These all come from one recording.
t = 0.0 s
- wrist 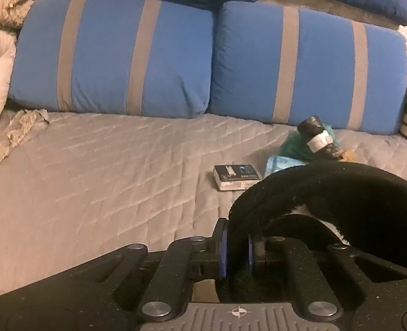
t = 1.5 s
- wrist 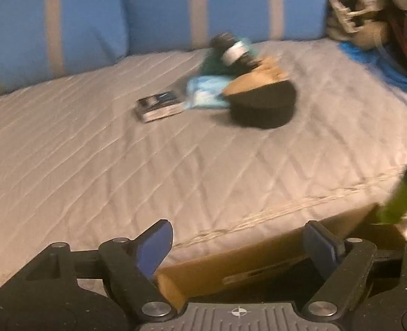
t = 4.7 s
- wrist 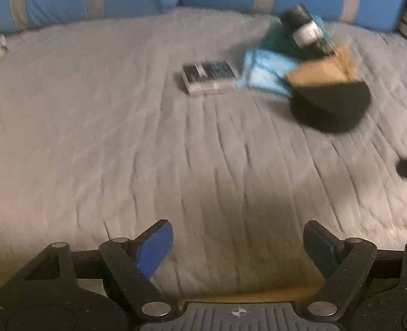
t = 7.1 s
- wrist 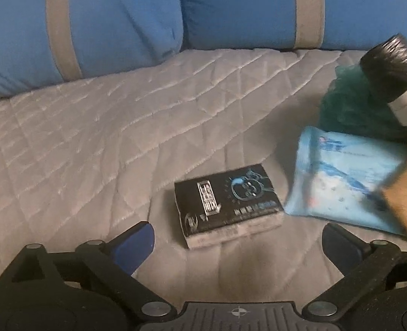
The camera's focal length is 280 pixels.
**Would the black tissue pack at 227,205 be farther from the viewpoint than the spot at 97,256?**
Yes.

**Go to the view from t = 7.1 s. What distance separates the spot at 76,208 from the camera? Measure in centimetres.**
Approximately 23.0 centimetres.

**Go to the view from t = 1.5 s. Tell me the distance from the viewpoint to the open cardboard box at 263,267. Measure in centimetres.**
Approximately 27.8 centimetres.

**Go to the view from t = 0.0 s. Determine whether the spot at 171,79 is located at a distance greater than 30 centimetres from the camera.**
Yes.

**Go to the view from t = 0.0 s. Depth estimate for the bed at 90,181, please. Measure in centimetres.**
Approximately 45.7 centimetres.

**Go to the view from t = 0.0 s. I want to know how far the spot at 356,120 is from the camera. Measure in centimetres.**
Approximately 67.5 centimetres.

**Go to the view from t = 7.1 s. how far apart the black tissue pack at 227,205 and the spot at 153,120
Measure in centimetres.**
Approximately 15.4 centimetres.

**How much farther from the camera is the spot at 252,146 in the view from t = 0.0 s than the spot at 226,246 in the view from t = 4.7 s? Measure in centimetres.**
34.6 centimetres.

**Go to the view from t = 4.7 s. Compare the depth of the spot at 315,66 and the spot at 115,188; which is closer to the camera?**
The spot at 115,188.

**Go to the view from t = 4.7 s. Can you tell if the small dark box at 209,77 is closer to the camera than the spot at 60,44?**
Yes.

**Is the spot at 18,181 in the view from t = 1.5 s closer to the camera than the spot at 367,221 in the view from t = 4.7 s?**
No.

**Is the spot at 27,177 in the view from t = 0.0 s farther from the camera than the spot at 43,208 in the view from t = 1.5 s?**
Yes.

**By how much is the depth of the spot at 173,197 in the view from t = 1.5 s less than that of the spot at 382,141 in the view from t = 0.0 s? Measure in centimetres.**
30.6 centimetres.

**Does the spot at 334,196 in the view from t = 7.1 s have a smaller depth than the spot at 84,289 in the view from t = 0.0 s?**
No.

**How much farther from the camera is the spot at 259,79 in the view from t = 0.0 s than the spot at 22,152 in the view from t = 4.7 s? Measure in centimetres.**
34.9 centimetres.

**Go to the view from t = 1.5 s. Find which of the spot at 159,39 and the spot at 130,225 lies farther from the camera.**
The spot at 159,39.

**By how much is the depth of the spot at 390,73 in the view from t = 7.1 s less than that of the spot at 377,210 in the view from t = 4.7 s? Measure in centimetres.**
12.9 centimetres.

